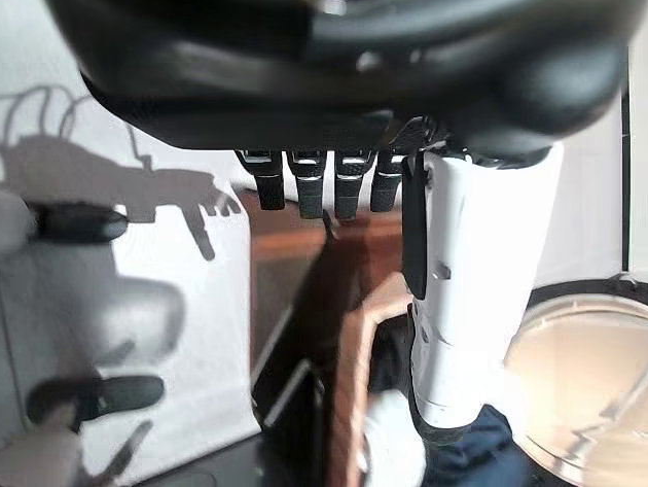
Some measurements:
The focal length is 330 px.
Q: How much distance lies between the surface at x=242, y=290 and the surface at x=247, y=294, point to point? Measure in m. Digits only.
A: 0.013
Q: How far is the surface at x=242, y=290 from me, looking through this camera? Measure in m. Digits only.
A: 0.624
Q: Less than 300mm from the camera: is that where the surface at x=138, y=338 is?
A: No
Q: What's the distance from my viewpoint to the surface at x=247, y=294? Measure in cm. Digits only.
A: 62.8
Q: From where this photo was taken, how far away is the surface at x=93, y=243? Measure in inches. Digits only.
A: 20.2
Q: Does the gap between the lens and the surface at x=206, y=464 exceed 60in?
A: No
